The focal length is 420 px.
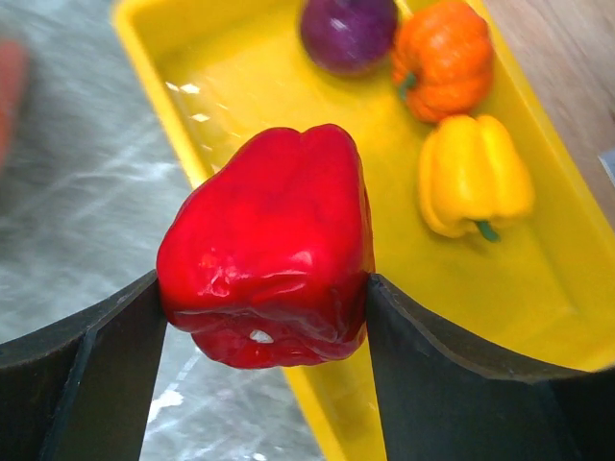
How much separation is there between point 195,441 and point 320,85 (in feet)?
0.980

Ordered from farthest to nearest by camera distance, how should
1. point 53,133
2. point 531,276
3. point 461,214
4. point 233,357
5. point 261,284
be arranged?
point 531,276, point 53,133, point 461,214, point 233,357, point 261,284

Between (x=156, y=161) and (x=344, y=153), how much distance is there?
225 mm

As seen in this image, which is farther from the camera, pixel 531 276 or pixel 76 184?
pixel 531 276

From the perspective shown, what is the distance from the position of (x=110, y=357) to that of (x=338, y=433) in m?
0.223

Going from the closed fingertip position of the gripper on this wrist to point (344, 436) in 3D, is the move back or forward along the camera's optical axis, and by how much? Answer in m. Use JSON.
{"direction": "forward", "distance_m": 0.148}

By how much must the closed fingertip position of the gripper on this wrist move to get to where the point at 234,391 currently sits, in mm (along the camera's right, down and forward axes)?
(-41, 105, 167)

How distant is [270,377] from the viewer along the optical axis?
0.320m

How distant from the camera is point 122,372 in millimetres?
100

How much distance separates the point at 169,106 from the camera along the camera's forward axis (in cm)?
27.2

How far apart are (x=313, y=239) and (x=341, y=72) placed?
23.7 cm

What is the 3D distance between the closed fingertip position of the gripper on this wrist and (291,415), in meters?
0.210

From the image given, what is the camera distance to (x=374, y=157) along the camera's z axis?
349mm

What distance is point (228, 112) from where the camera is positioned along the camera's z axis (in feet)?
1.111

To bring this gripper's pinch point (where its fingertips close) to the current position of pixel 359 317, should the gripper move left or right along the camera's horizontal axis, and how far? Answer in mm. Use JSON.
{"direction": "right", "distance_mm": 32}

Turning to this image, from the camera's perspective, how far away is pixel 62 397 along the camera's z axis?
2.90 inches

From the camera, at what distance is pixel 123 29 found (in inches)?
10.81

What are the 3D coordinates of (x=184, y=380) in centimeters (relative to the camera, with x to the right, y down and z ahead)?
(-9.4, 11.4, 31.2)

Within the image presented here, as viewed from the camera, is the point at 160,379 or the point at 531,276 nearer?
the point at 160,379

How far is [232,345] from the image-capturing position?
0.461 feet

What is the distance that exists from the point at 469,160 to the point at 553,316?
15.5 centimetres

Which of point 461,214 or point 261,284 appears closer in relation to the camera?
point 261,284

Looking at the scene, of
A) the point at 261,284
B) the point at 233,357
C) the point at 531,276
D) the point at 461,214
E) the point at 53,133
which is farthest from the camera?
the point at 531,276

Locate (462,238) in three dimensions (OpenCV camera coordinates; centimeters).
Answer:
(12.6, 0.7, 34.9)

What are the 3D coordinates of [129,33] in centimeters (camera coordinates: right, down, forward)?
(-12.2, -13.4, 27.5)

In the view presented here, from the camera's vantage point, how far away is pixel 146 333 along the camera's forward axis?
0.386 feet

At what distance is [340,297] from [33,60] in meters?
0.348
